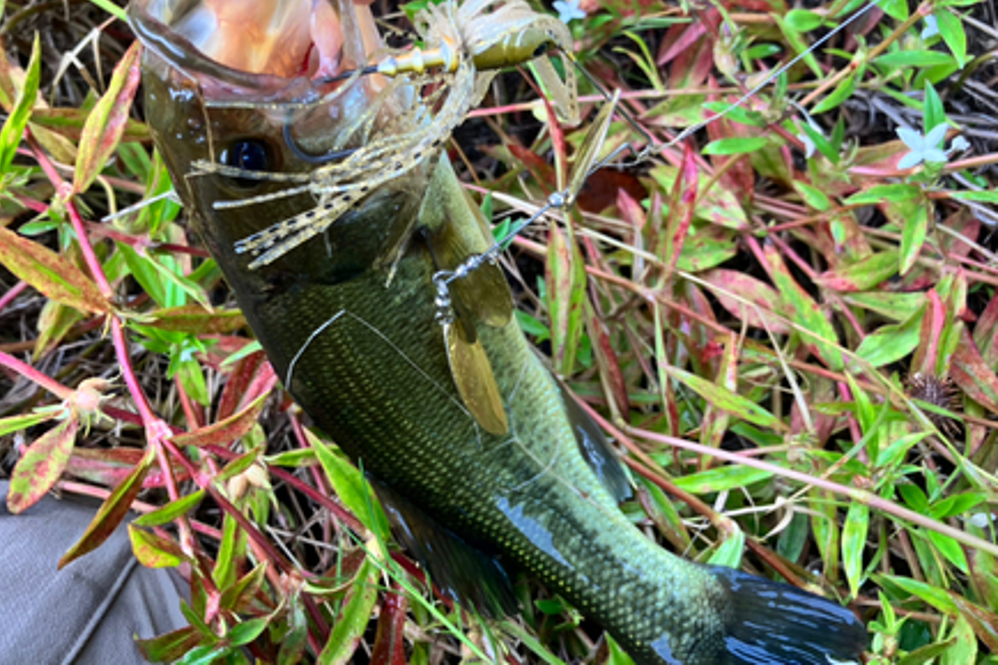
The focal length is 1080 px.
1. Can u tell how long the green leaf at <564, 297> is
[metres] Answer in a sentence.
I make the green leaf at <564, 297> about 0.049 metres.
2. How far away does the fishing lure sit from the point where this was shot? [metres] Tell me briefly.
0.258 metres, roughly.
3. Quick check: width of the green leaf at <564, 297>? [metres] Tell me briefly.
About 0.012 metres, judging by the image.
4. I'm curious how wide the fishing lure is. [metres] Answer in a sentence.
I'd say 0.024 metres.
